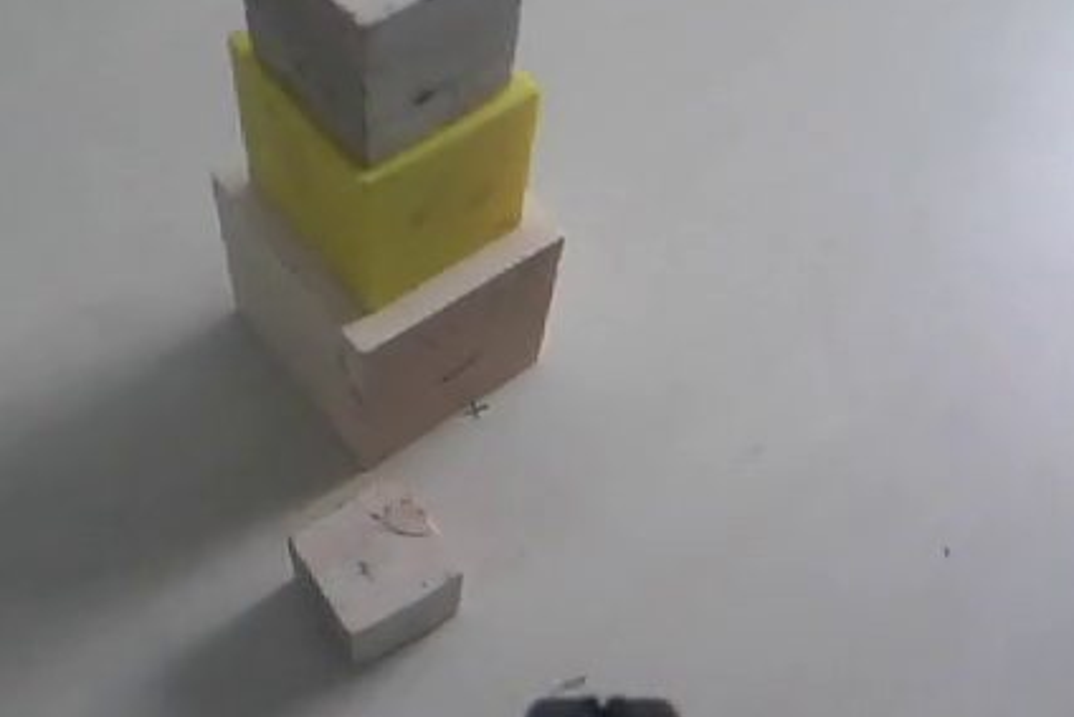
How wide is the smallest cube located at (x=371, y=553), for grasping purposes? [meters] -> 0.040
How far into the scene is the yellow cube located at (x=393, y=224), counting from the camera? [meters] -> 0.344
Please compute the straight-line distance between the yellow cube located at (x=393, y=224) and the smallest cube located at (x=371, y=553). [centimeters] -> 10.2
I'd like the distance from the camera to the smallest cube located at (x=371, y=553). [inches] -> 15.1
